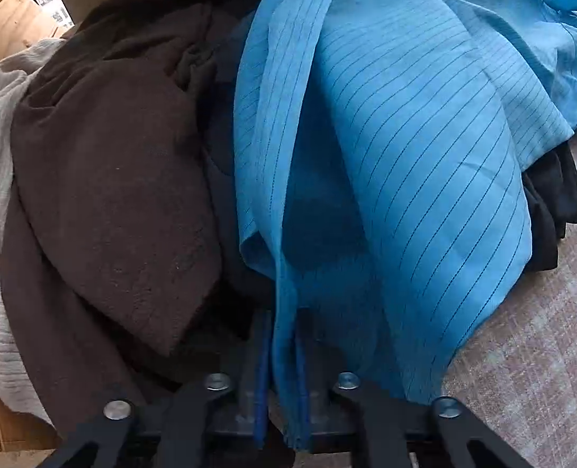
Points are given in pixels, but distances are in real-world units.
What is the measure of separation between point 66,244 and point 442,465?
143mm

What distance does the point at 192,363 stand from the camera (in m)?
0.117

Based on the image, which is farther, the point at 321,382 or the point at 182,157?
the point at 182,157

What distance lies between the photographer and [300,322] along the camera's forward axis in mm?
102

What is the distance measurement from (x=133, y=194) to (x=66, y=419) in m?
0.095

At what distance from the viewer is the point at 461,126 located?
0.262 ft

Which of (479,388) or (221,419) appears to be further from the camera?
(479,388)

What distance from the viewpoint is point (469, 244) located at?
7.2 centimetres

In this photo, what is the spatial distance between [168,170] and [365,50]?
90 millimetres

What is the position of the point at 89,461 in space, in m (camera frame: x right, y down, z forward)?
(-0.042, 0.049, 0.047)

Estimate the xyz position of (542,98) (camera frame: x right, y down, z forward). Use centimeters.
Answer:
(13.6, -7.2, 12.3)

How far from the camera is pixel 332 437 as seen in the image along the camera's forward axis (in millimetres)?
62

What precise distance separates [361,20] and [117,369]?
163mm

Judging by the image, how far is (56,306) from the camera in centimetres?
10.6

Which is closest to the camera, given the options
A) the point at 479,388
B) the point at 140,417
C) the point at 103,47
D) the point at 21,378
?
the point at 140,417

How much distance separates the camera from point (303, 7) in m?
0.100

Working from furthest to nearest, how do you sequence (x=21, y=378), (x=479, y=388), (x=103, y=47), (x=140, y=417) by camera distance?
(x=103, y=47)
(x=479, y=388)
(x=21, y=378)
(x=140, y=417)

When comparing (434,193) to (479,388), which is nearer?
(434,193)

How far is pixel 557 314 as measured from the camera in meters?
0.141

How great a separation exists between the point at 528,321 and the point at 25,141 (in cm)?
29.7

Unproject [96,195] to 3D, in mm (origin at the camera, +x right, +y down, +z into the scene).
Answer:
(-80, -16, 118)

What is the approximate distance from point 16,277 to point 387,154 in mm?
150

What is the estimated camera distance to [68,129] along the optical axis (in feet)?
0.437
